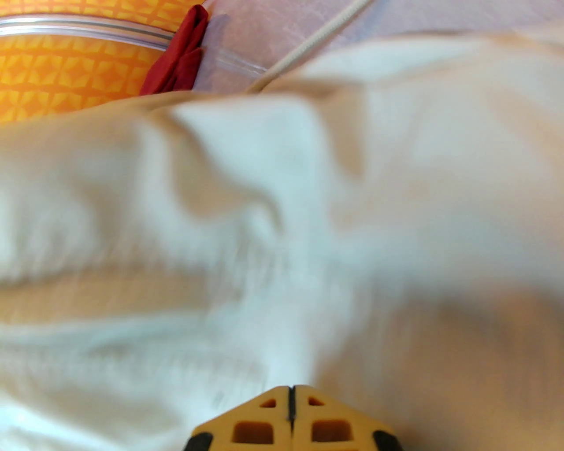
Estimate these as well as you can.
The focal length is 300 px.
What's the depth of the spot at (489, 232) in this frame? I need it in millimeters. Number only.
65
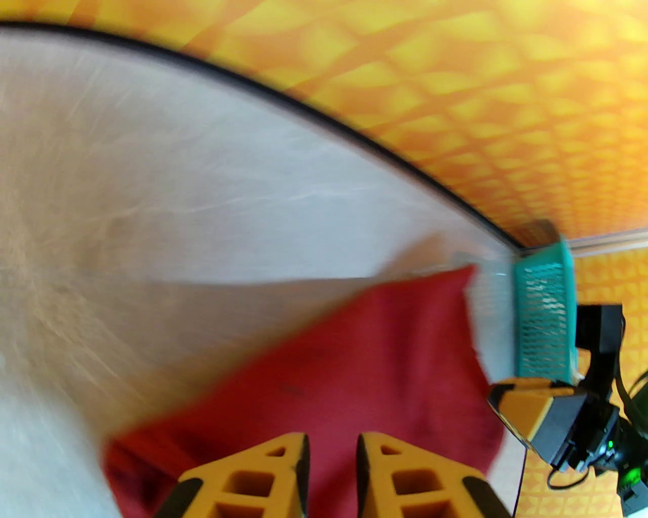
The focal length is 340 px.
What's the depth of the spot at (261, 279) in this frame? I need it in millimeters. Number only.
163
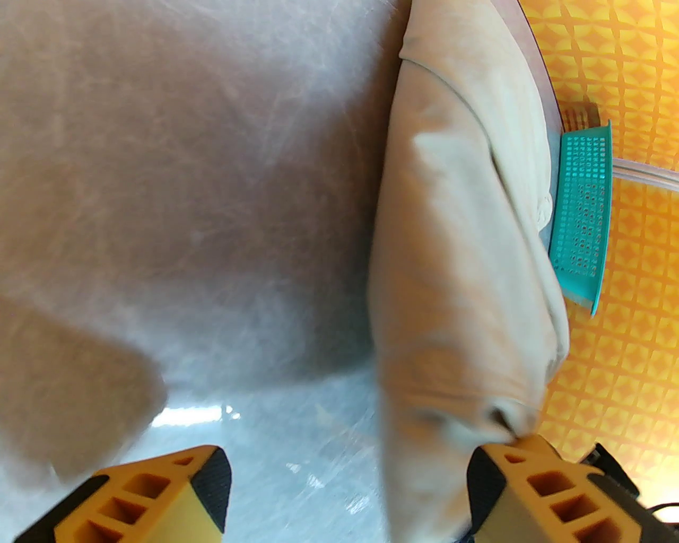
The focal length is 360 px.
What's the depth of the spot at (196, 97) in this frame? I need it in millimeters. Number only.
85
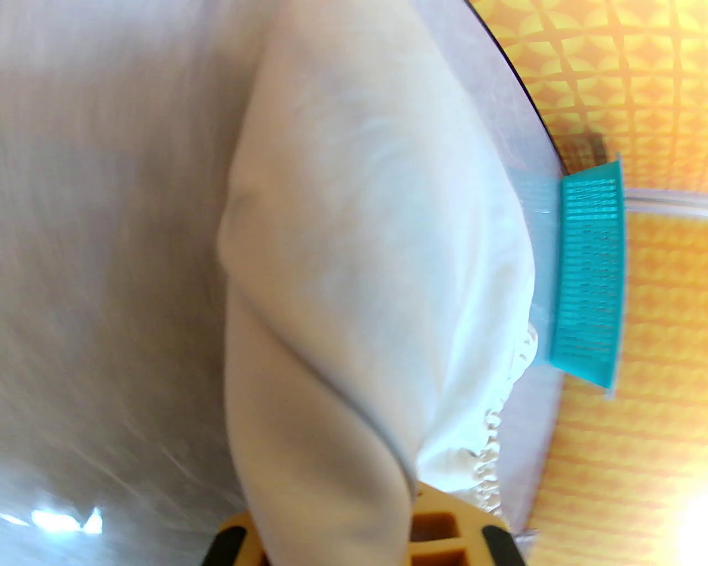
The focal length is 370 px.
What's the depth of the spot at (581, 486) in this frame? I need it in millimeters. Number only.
564
